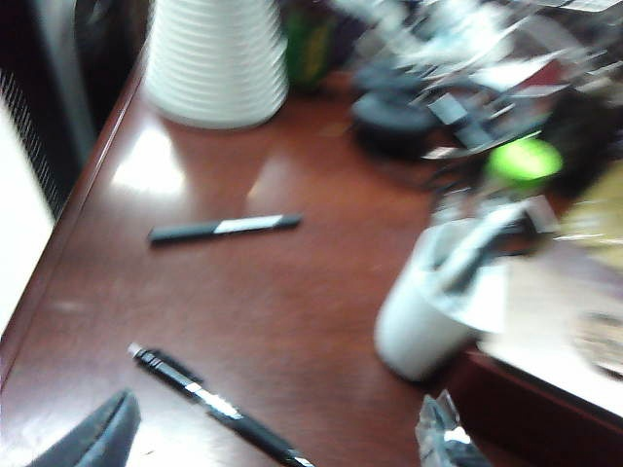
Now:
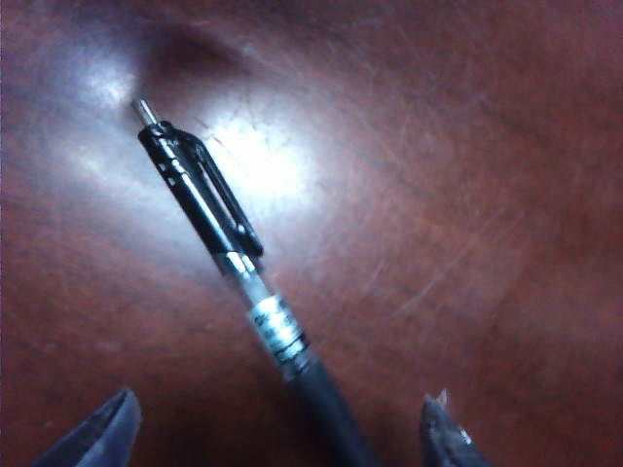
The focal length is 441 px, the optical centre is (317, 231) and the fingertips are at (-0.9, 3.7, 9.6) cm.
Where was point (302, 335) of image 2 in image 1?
[235, 406]
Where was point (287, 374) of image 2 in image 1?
[231, 423]
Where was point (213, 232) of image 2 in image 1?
[177, 380]
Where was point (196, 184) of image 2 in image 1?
[163, 367]
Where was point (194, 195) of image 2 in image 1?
[164, 372]
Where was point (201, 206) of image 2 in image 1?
[168, 374]
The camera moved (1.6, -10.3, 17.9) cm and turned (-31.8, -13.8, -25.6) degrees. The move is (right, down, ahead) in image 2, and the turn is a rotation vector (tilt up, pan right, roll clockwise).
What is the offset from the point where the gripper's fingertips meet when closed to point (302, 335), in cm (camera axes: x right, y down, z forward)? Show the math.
Same point in image 1: (235, 406)
Lens distortion: small
Without the rotation = (235, 406) rotated by (31.8, 13.8, 25.6) degrees = (333, 132)
Disparity in y = 132 - 335 = -203 px
Pixels from centre = 132 - 231 = -99 px
Depth = (focal length * move down - pixels from centre * move ahead) / disparity = (441 * (-10.3) - (-99) * 17.9) / (-203) = (-4542.3 - (-1772.1)) / (-203) = -2770.2 / (-203) = 13.6 cm
Right of the camera = (x - centre x) * depth / focal length = (302 - 317) * 13.6 / 441 = -0.5 cm
Down from the camera = (y - centre y) * depth / focal length = (335 - 231) * 13.6 / 441 = 3.2 cm
From the fingertips = (right, down, depth) - fingertips = (-0.5, 3.2, 13.6) - (-0.9, 3.7, 9.6) = (0.4, -0.5, 4.0) cm
Is that point where the fingertips would close? no
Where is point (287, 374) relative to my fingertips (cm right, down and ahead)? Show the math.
Same point in image 1: (231, 423)
Lens distortion: small
Without the rotation = (231, 423) rotated by (31.8, 13.8, 25.6) degrees = (324, 144)
Disparity in y = 144 - 374 = -230 px
Pixels from centre = 144 - 231 = -87 px
Depth = (focal length * move down - pixels from centre * move ahead) / disparity = (441 * (-10.3) - (-87) * 17.9) / (-230) = (-4542.3 - (-1557.3)) / (-230) = -2985 / (-230) = 13.0 cm
Right of the camera = (x - centre x) * depth / focal length = (287 - 317) * 13.0 / 441 = -0.9 cm
Down from the camera = (y - centre y) * depth / focal length = (374 - 231) * 13.0 / 441 = 4.2 cm
From the fingertips = (right, down, depth) - fingertips = (-0.9, 4.2, 13.0) - (-0.9, 3.7, 9.6) = (0.0, 0.5, 3.4) cm
Is that point where the fingertips would close? no
